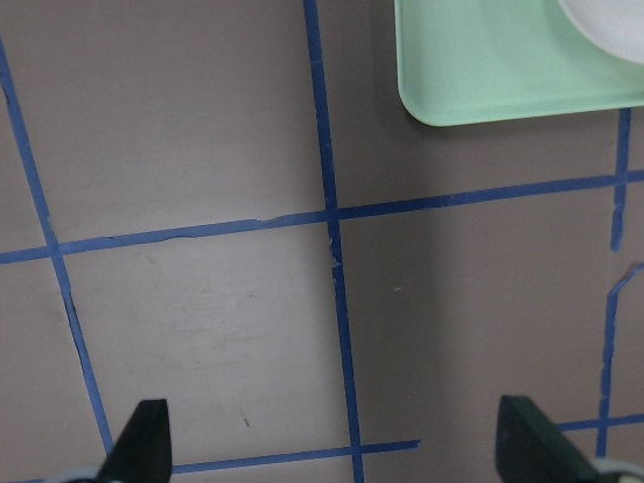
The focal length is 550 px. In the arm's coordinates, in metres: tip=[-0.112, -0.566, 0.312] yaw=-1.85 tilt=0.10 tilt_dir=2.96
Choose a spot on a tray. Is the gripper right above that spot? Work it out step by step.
Tray: pixel (478, 61)
Going straight down, the gripper lands at: (311, 213)
Gap right in the image ≈ 0.128 m
Gap up in the image ≈ 0.115 m
Image right, in the arm's axes = (cos(yaw), sin(yaw)) = (cos(-1.85), sin(-1.85)) = (-0.276, -0.961)
Image up, in the arm's axes = (-sin(yaw), cos(yaw)) = (0.961, -0.276)
Move = gap right * image right + gap up * image up = 0.128 * (-0.276, -0.961) + 0.115 * (0.961, -0.276) = (0.075, -0.155) m
Goal = tip + move = (-0.112, -0.566) + (0.075, -0.155) = (-0.037, -0.721) m
Length of the move = sqrt(0.075^2 + (-0.155)^2) = 0.172 m
Lined up (within 0.02 m)? 0.172 >= 0.02, so no
